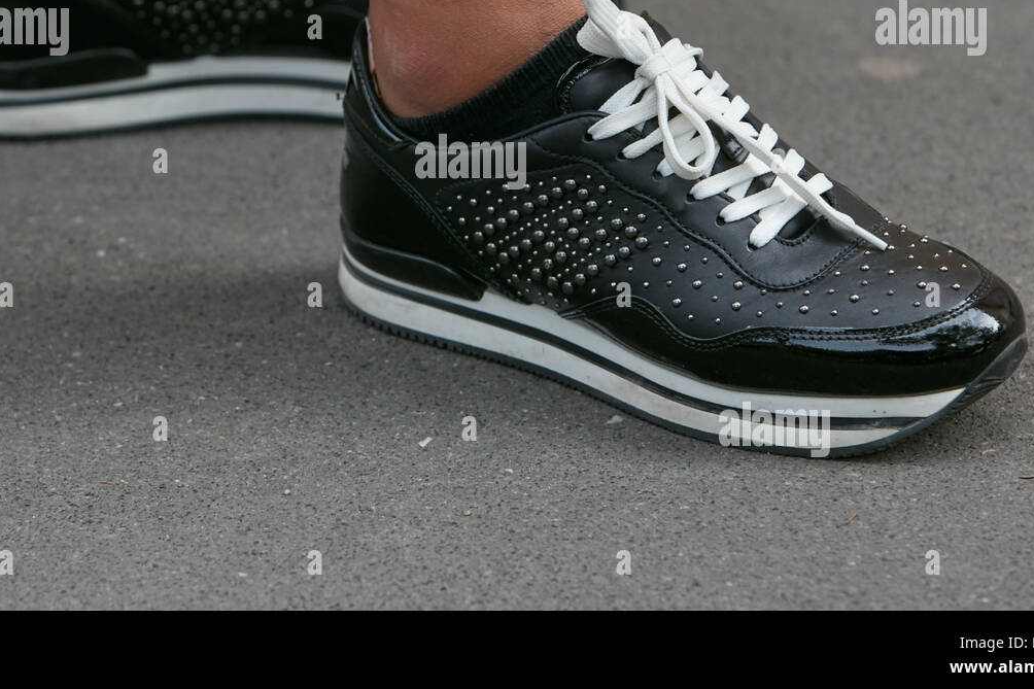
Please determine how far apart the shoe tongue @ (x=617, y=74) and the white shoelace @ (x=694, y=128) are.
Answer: 0.034 m
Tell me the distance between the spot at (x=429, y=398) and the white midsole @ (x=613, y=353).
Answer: 0.072 m
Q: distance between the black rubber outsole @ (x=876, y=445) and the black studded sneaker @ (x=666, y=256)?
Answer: 0.099 m
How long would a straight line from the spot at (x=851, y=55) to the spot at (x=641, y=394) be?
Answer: 0.368 m
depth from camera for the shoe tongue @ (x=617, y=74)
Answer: 0.787 m
